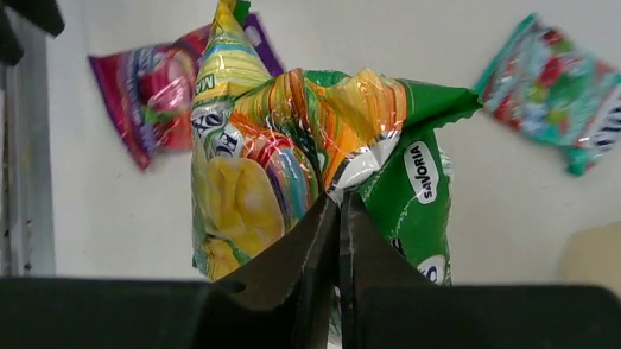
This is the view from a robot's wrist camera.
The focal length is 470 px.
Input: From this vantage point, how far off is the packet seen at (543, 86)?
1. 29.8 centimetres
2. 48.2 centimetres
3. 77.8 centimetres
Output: 2. 48.2 centimetres
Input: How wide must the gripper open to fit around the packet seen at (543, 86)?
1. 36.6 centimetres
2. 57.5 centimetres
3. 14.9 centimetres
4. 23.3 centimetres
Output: 3. 14.9 centimetres
